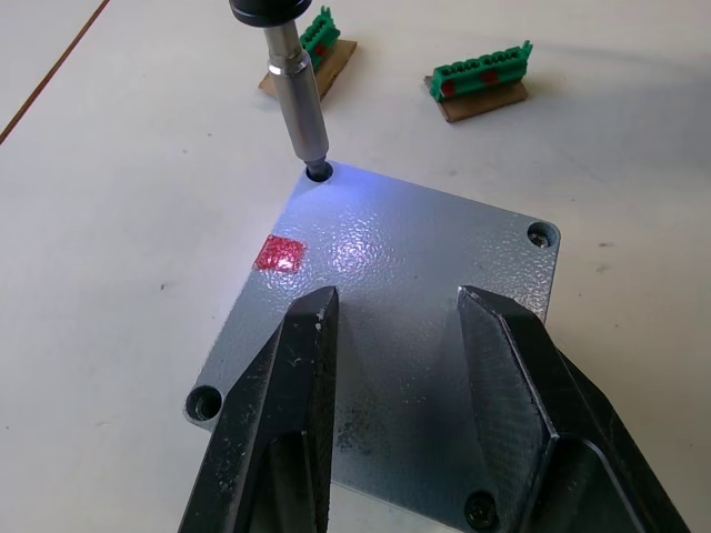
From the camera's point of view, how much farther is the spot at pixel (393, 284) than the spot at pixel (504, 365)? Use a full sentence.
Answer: Measured from the camera, the spot at pixel (393, 284) sits behind the spot at pixel (504, 365) by 0.033 m.
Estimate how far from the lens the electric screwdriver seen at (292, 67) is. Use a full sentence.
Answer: The distance from the camera to the electric screwdriver seen at (292, 67) comes out to 0.095 m.
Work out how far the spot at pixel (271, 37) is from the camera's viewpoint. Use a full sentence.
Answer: From the lens, the spot at pixel (271, 37) is about 0.088 m away.
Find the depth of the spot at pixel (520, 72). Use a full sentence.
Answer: Measured from the camera, the spot at pixel (520, 72) is 0.204 m away.
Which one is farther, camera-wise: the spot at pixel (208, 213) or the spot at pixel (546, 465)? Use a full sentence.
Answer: In this photo, of the spot at pixel (208, 213) and the spot at pixel (546, 465), the more distant one is the spot at pixel (208, 213).
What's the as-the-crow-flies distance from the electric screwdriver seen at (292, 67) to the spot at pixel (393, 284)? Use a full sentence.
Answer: A straight line from the electric screwdriver seen at (292, 67) to the spot at pixel (393, 284) would be 0.054 m long.
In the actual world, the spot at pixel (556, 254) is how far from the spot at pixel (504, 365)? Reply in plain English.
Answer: Straight-line distance, the spot at pixel (556, 254) to the spot at pixel (504, 365): 0.047 m.
